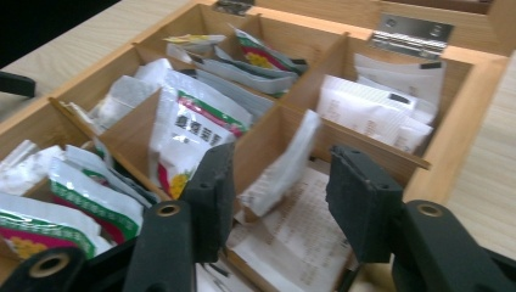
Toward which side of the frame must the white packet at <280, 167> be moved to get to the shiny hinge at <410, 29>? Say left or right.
right
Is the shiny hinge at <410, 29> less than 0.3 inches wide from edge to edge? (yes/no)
no
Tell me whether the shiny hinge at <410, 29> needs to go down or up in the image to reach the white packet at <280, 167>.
down
